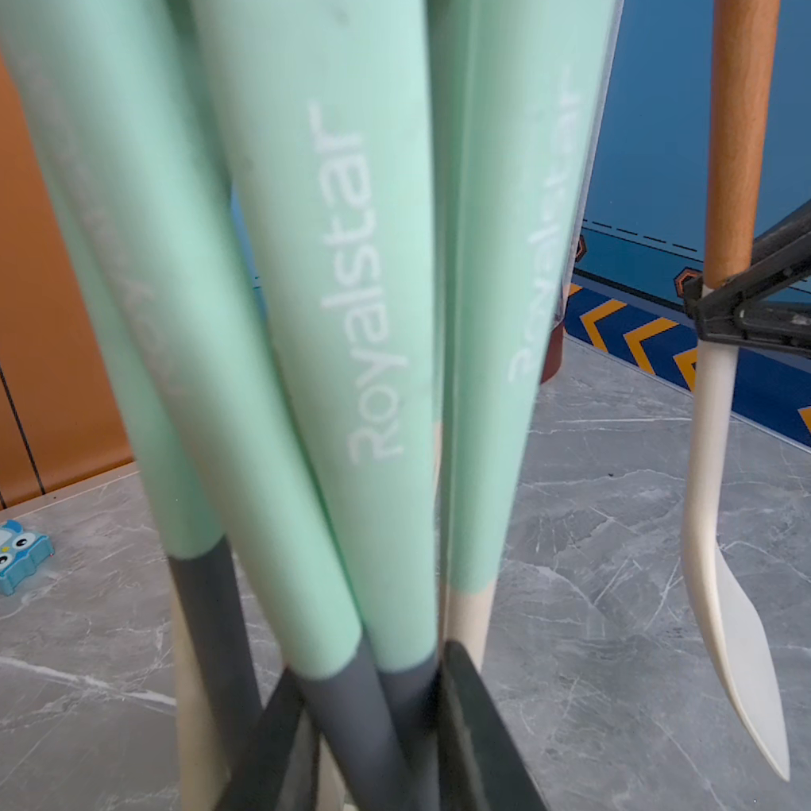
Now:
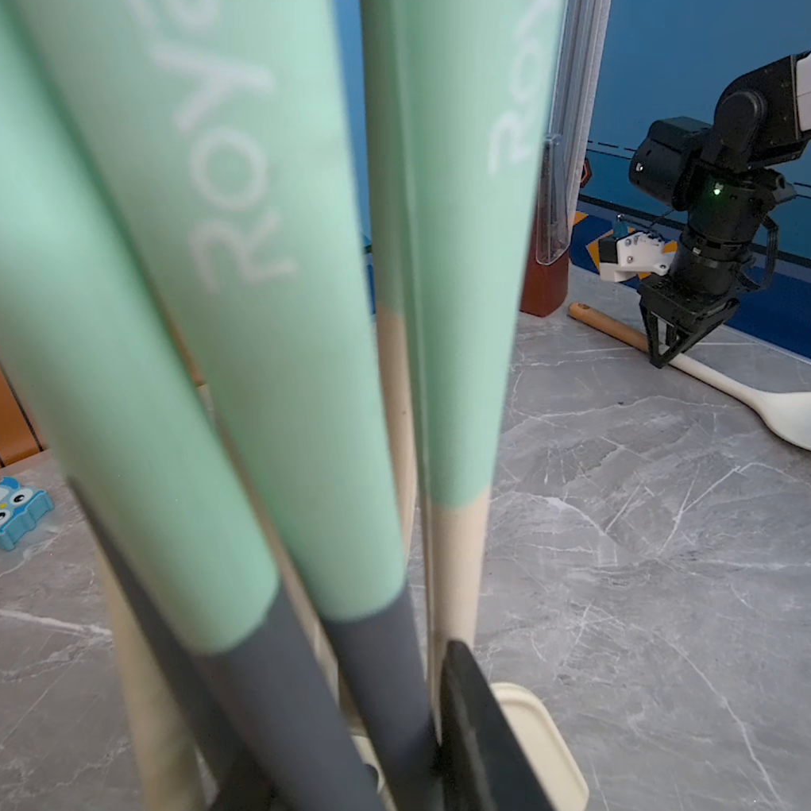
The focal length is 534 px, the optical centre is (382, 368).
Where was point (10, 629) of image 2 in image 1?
[5, 676]
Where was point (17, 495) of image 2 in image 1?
[20, 539]
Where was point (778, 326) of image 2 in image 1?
[762, 405]
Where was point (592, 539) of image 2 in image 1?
[581, 611]
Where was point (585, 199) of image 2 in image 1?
[579, 273]
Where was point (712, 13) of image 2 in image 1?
[699, 114]
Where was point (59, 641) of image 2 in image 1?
[54, 691]
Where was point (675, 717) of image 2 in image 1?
[659, 798]
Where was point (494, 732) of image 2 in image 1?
on the gripper
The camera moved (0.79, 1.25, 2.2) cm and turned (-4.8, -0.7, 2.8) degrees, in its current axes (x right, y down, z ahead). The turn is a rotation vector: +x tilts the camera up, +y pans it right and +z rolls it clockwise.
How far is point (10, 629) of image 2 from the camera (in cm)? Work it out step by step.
Same point in image 1: (5, 676)
Lens distortion: small, but non-square pixels can throw off triangulation
Estimated depth ~ 37.0 cm
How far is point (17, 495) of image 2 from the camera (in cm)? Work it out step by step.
Same point in image 1: (20, 539)
Lens distortion: small, but non-square pixels can throw off triangulation
Estimated depth ~ 44.7 cm
